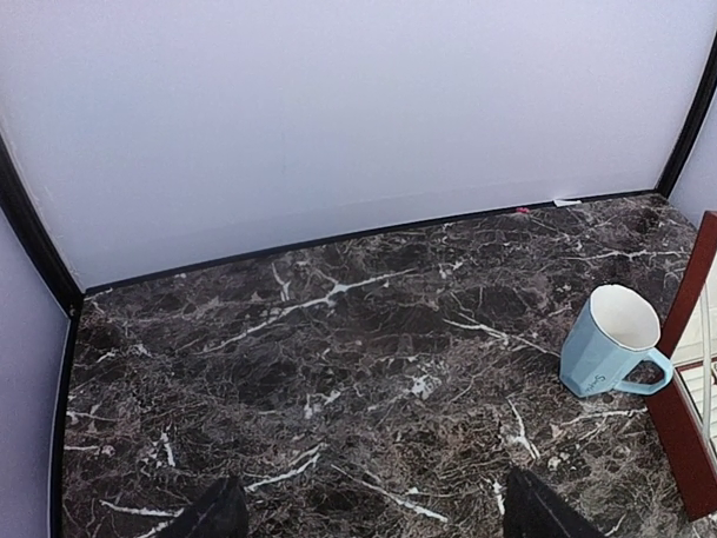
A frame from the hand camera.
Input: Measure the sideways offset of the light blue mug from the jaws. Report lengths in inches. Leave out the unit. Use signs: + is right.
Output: 8.5
